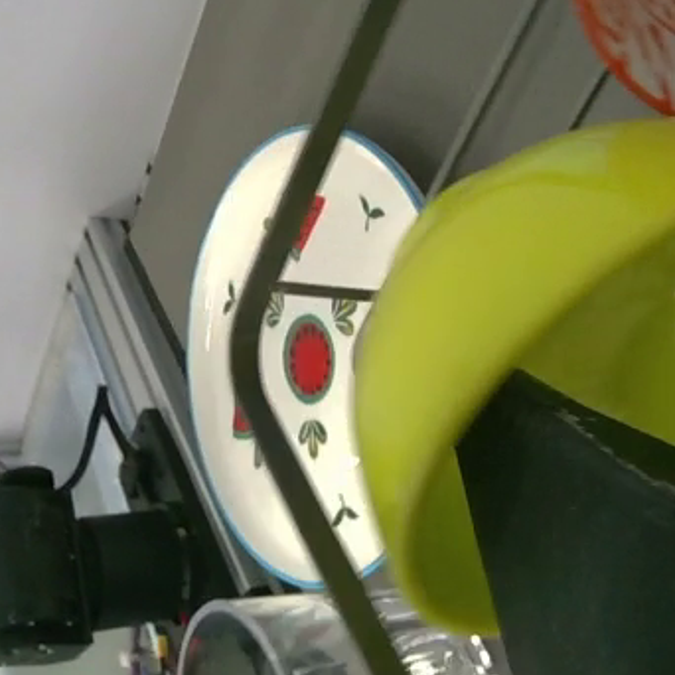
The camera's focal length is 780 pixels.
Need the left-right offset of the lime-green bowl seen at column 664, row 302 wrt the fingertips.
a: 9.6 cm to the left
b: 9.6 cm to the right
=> b
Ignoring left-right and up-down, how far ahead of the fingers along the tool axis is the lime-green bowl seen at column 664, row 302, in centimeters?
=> 1.8 cm.
